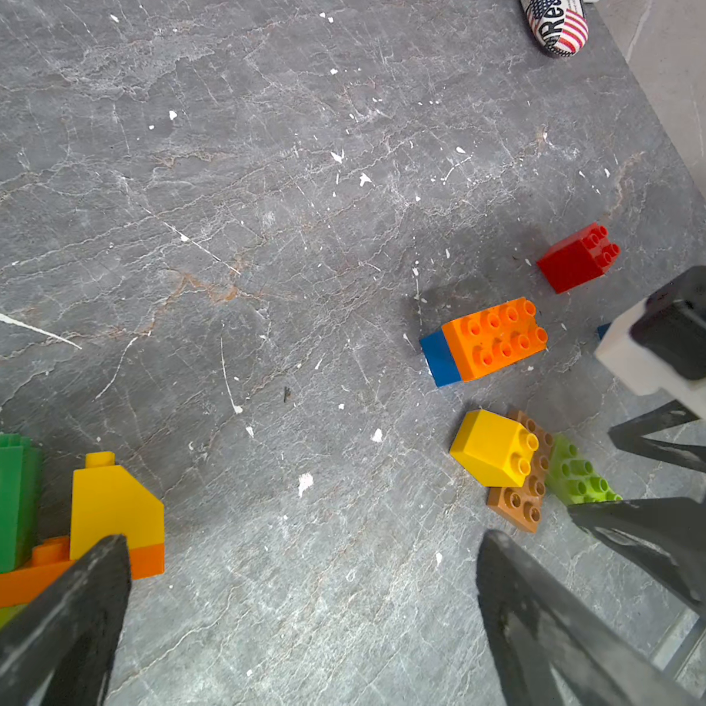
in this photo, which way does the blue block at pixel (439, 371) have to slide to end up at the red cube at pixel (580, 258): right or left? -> Right
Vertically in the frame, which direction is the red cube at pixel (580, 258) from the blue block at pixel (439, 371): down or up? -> Up
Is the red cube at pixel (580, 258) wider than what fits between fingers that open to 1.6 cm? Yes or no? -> Yes
